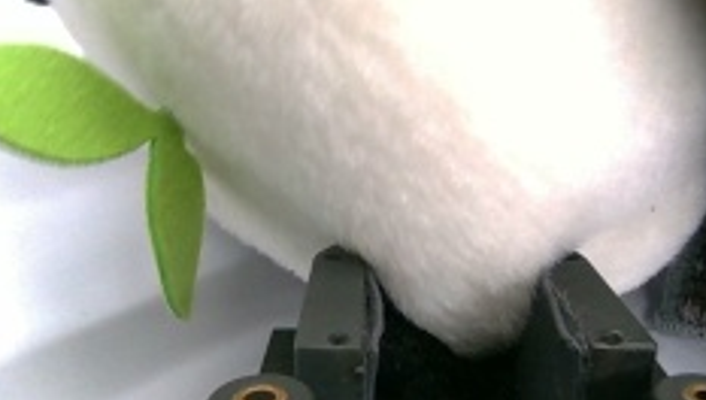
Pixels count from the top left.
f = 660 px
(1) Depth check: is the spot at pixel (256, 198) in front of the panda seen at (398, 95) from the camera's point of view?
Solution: nope
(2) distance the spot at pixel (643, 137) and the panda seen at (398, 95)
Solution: ~34 millimetres
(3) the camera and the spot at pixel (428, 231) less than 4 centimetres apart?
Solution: nope
